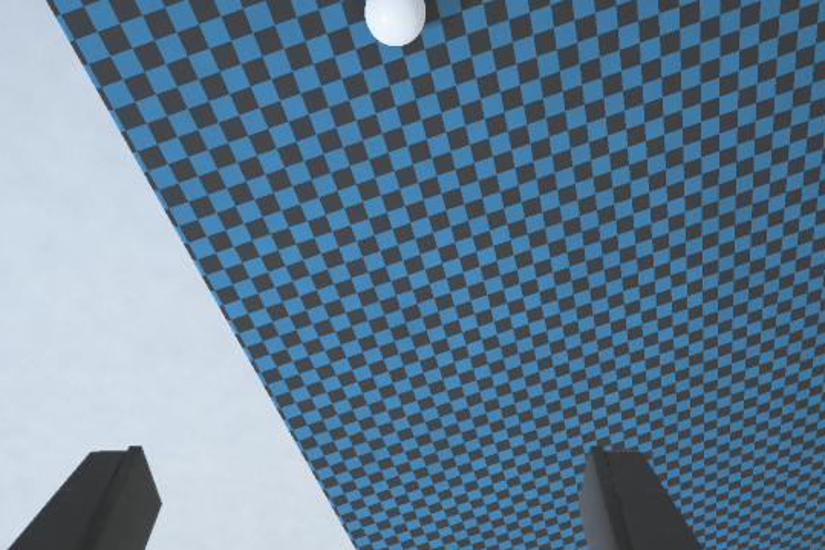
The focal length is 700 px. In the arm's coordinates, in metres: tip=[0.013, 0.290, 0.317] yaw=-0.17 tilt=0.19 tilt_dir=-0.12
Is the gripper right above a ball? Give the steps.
Ball: at (395, 20)
Going straight down, the gripper lands at: (290, 43)
Gap right in the image ~ 0.051 m
Gap up in the image ~ 0.014 m
Image right, in the arm's axes = (cos(yaw), sin(yaw)) = (cos(-0.17), sin(-0.17)) = (0.986, -0.169)
Image up, in the arm's axes = (-sin(yaw), cos(yaw)) = (0.169, 0.986)
Move = gap right * image right + gap up * image up = 0.051 * (0.986, -0.169) + 0.014 * (0.169, 0.986) = (0.053, 0.005) m
New position = tip + move = (0.013, 0.290) + (0.053, 0.005) = (0.066, 0.295) m
Distance to move = sqrt(0.053**2 + 0.005**2) = 0.053 m
Lined up (within 0.02 m)? 0.053 >= 0.02, so no
